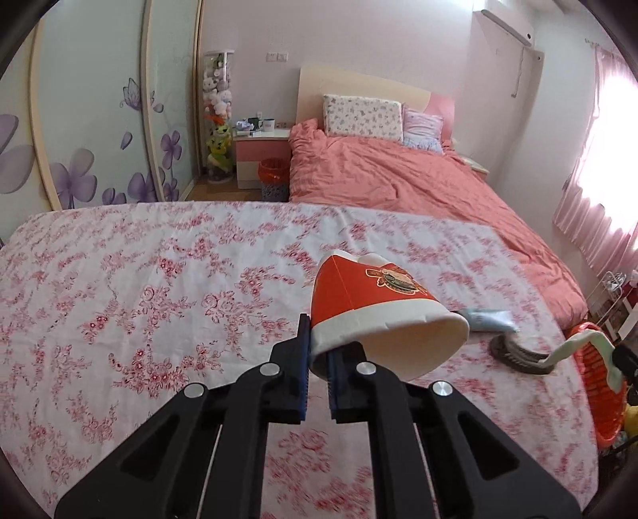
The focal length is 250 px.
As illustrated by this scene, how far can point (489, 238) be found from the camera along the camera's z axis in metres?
0.385

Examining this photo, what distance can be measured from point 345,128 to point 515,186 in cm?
222.7

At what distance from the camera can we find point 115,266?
233mm

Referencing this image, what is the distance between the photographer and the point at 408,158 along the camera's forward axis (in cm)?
155.1

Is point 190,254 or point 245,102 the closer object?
point 190,254

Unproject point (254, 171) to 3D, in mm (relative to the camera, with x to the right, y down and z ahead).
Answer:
(-494, -695, 1797)

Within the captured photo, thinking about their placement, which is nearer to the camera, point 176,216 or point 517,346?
point 517,346

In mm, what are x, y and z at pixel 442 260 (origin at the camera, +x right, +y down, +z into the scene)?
(174, -1, 314)

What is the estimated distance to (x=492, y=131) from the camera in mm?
1994

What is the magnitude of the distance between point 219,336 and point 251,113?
2118 millimetres

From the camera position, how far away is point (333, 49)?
4.811 feet

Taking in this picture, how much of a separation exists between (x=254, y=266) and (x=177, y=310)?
98mm

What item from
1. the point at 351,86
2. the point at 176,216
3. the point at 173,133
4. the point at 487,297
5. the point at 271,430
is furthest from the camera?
the point at 351,86

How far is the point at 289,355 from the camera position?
0.085m

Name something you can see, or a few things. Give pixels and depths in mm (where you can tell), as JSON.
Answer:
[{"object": "red paper cup", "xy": [375, 311], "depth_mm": 96}, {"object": "pink bed", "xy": [399, 180], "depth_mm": 1217}, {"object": "dark brush", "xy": [514, 353], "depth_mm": 192}, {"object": "floral table", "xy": [160, 300], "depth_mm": 213}, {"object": "sock", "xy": [572, 344]}]

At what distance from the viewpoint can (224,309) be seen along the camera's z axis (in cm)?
22.0

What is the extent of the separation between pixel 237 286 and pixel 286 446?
0.161 m

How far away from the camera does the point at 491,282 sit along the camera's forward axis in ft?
0.957
